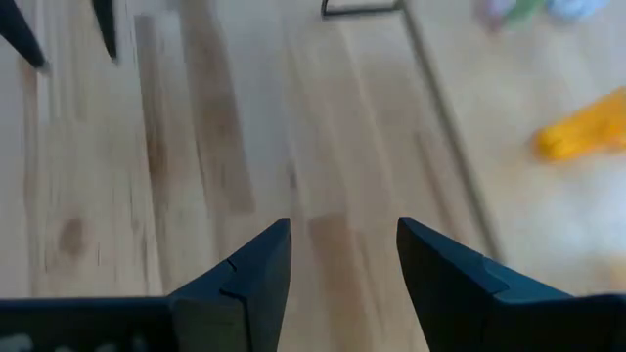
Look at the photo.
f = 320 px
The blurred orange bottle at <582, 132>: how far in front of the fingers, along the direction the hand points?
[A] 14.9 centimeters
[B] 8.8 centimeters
[B] 8.8 centimeters
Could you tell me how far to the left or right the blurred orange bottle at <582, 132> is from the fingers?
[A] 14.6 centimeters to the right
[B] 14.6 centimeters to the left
[A] 14.6 centimeters to the right
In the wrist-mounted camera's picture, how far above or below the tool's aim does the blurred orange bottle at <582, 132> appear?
1.5 centimeters up
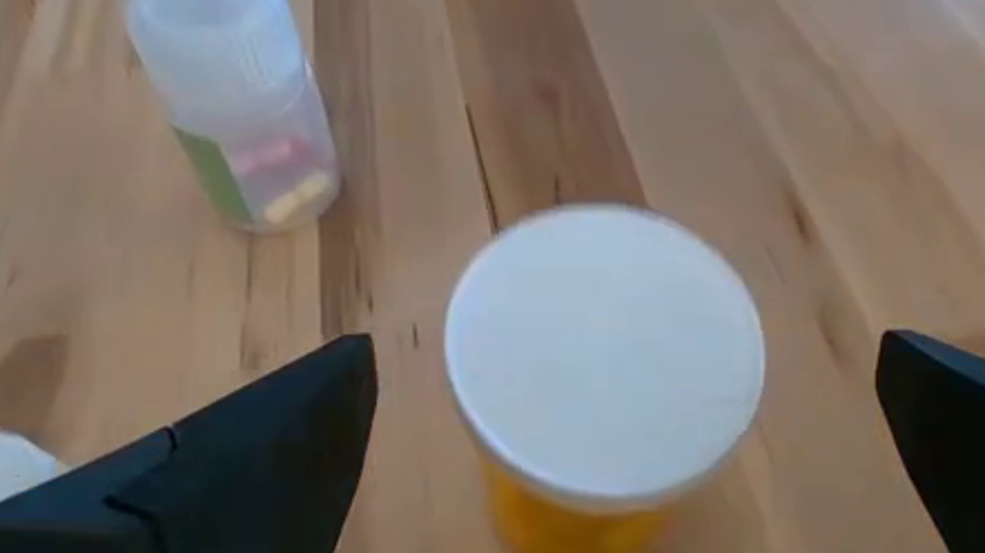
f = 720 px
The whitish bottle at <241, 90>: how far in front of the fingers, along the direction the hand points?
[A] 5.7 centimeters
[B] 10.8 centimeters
[A] 5.7 centimeters
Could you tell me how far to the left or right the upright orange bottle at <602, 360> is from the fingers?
0.6 centimeters to the left
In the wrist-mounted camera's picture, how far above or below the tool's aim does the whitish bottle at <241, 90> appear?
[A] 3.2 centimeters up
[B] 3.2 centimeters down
[A] 3.2 centimeters up
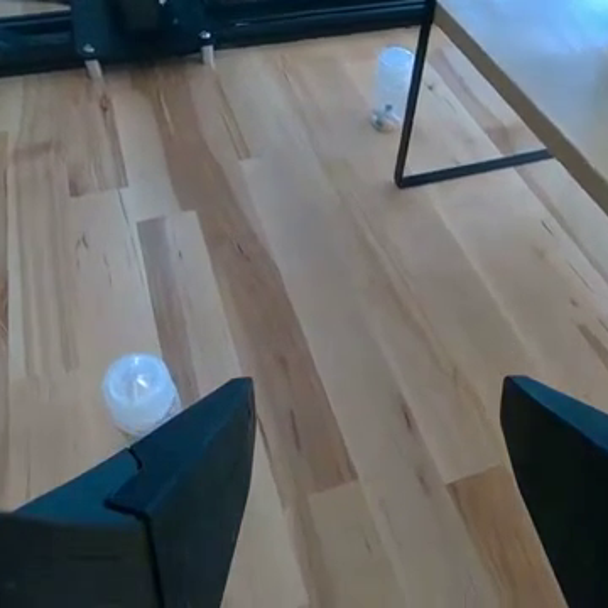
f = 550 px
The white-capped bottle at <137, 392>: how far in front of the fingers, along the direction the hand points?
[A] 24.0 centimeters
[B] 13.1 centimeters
[B] 13.1 centimeters
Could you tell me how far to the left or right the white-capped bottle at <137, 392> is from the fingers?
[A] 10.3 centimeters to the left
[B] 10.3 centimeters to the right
[A] 10.3 centimeters to the left
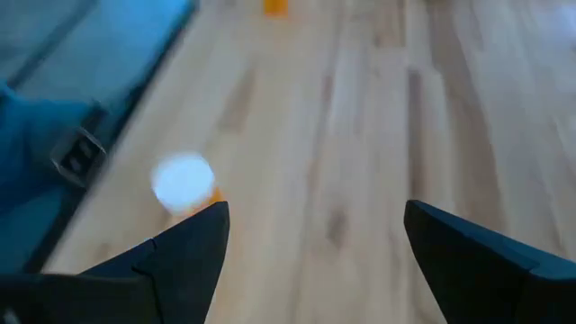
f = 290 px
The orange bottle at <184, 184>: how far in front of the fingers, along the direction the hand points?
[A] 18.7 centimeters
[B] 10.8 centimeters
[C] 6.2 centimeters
[B] 10.8 centimeters
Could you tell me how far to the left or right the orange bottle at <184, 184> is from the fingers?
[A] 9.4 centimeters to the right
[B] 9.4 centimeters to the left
[B] 9.4 centimeters to the left
